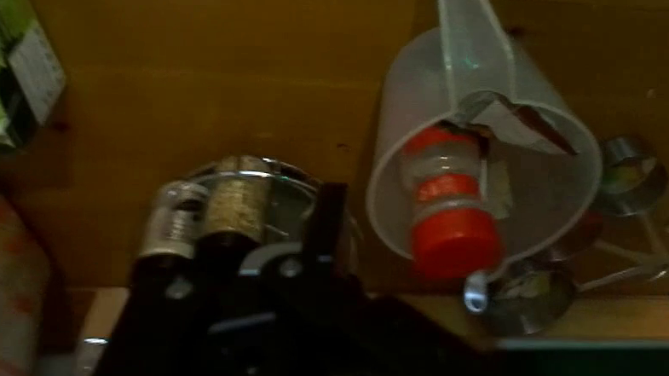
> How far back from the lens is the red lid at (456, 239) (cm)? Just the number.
35.3
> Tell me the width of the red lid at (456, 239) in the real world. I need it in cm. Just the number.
5.0
